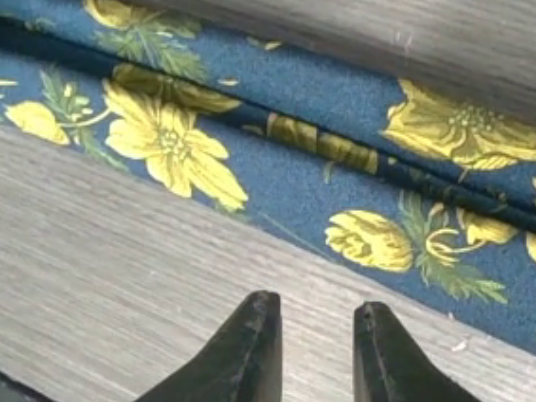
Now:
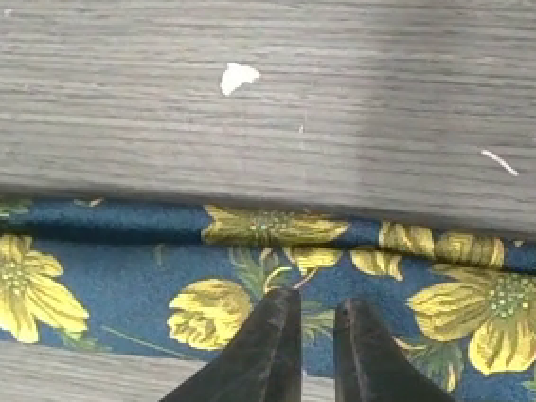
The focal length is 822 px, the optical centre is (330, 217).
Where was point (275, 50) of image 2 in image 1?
out of view
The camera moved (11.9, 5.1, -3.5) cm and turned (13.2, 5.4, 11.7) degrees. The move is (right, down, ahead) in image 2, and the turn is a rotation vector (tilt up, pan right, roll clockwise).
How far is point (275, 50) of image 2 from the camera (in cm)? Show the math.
Match in image 1: out of view, so can't triangulate
Depth ≈ 19.1 cm
